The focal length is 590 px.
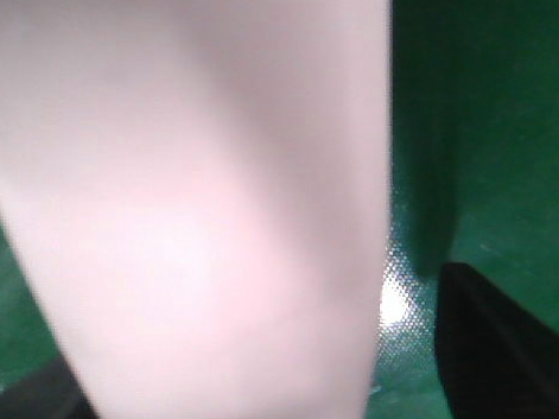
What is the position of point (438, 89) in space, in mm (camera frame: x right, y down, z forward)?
(31, -24, 114)

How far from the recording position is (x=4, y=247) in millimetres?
138

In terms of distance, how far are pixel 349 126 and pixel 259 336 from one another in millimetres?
29

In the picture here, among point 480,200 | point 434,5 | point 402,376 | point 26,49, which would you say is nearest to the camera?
point 26,49

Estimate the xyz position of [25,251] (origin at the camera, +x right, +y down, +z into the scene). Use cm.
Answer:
(-3.1, 0.5, 7.5)

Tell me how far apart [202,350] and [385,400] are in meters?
0.106

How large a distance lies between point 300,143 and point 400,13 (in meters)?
0.051

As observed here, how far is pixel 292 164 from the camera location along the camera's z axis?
0.069 metres

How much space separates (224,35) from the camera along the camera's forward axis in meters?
0.060

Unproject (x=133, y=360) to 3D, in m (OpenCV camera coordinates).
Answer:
(-0.018, 0.019, 0.076)

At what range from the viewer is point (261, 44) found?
62 millimetres

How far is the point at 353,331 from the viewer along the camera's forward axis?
86 mm

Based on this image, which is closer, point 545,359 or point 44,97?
point 44,97

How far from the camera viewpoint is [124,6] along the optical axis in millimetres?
57

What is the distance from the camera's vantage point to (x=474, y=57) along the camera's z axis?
0.110 metres

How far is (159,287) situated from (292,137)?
0.93 inches

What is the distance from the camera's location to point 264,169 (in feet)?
0.220

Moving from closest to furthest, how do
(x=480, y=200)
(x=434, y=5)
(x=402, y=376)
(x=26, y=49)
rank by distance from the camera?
(x=26, y=49) → (x=434, y=5) → (x=480, y=200) → (x=402, y=376)

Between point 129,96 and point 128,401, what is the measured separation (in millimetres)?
41

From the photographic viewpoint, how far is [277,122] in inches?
2.59

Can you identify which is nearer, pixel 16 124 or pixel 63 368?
pixel 16 124

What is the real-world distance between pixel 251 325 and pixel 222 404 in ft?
0.040

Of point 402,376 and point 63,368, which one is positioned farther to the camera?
point 402,376
